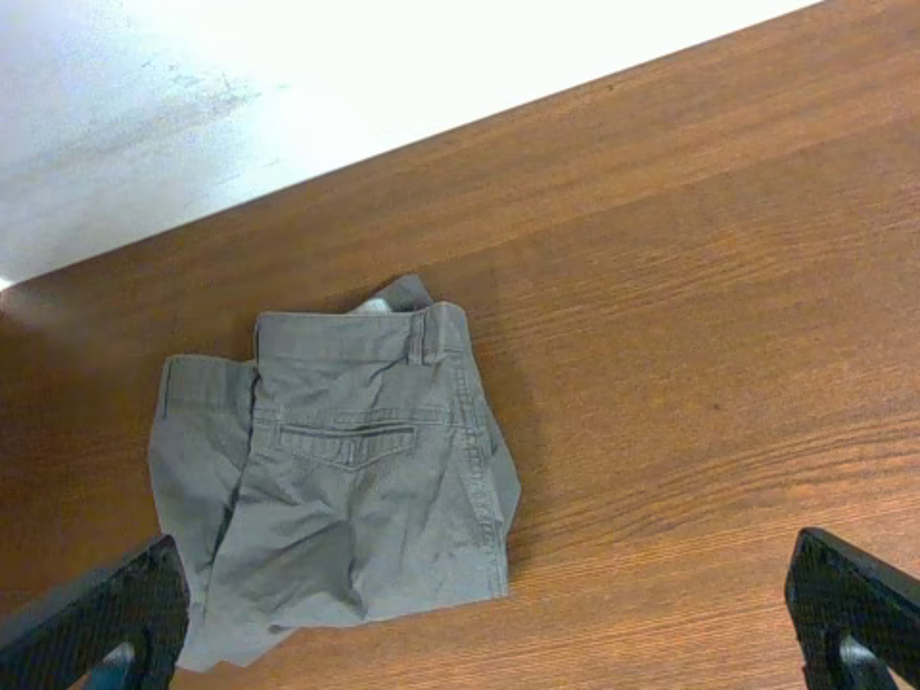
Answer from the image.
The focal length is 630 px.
The gap from the gripper tips to the grey cloth at (334, 472) is around 41.6 cm.
